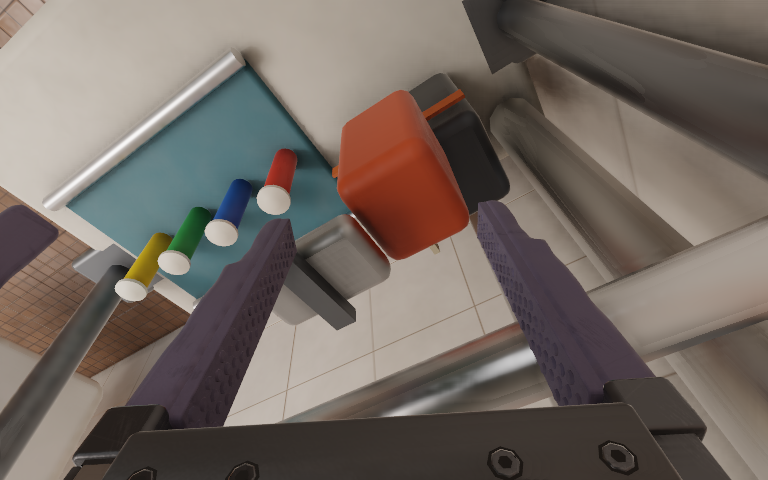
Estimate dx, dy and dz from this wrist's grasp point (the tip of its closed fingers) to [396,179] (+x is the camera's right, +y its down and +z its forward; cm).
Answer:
(0.7, -2.8, 4.1)

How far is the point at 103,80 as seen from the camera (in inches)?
15.39

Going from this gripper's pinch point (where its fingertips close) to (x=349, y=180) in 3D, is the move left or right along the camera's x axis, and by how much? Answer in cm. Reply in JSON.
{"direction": "left", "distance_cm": 2.0}

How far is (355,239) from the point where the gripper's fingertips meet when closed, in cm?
4.1

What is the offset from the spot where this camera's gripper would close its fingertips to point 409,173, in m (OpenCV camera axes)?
(0.014, -0.031, 0.039)

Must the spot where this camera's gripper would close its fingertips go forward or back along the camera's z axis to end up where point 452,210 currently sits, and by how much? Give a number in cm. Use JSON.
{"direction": "forward", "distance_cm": 5.6}

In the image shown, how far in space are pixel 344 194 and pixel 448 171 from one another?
0.069 metres

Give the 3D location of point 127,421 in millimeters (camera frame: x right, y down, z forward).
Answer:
(-50, 35, 74)

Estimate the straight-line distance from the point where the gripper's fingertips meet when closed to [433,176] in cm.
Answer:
5.8

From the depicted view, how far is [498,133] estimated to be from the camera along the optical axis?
424 millimetres

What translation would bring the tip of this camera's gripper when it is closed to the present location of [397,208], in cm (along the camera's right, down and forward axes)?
(0.8, -1.3, 5.2)

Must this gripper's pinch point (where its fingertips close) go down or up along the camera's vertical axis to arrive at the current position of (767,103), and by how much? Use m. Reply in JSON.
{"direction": "up", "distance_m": 0.044}

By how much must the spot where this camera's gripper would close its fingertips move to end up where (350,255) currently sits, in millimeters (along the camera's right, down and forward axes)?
(-19, 14, 41)

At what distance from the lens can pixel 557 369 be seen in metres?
0.087

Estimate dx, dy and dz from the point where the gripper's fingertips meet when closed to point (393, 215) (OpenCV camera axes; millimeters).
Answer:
(5, -9, 55)

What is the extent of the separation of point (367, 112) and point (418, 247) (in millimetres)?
105

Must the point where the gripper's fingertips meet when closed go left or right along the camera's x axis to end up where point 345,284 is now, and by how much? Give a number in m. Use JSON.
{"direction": "left", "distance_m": 0.023}

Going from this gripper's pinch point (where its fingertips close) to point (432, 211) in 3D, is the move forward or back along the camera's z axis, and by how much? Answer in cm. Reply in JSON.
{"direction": "forward", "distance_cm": 5.5}

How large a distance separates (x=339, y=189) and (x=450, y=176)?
69mm

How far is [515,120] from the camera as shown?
395 millimetres
